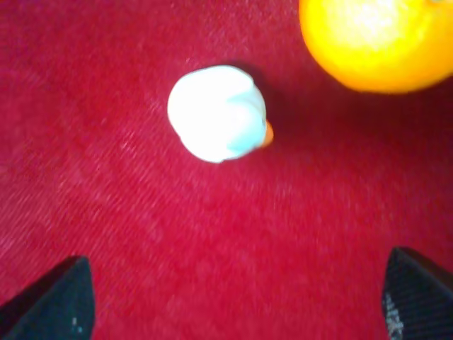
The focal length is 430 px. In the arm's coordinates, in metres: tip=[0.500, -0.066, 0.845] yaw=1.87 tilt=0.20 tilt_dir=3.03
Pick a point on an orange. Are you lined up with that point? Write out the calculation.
Orange: pixel (387, 46)
Where the gripper would land: (219, 181)
Error right in the image ≈ 0.060 m
Error up in the image ≈ 0.066 m
Image right, in the arm's axes = (cos(yaw), sin(yaw)) = (cos(1.87), sin(1.87)) = (-0.295, 0.956)
Image up, in the arm's axes = (-sin(yaw), cos(yaw)) = (-0.956, -0.295)
Move = error right × image right + error up × image up = 0.060 × (-0.295, 0.956) + 0.066 × (-0.956, -0.295) = (-0.081, 0.038) m
Target = tip + move = (0.500, -0.066) + (-0.081, 0.038) = (0.419, -0.028) m
Distance to move = √((-0.081)² + 0.038²) = 0.089 m
Lined up (within 0.02 m)? 0.089 ≥ 0.02, so no
